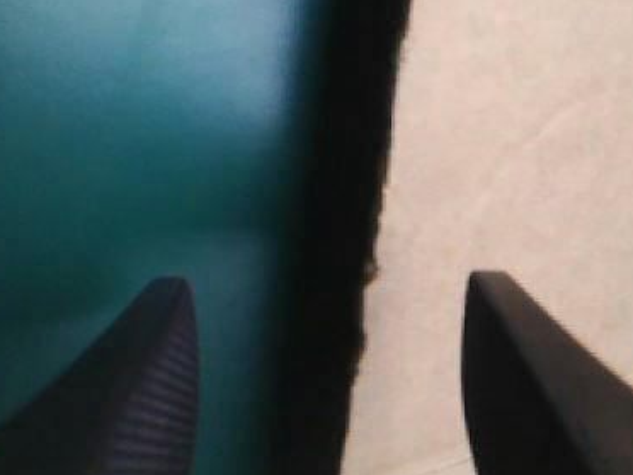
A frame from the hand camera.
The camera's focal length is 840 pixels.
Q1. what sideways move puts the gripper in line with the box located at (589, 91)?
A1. Best guess: 5.2 cm to the right.

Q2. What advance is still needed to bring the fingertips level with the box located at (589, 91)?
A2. 5.9 cm along the approach axis.

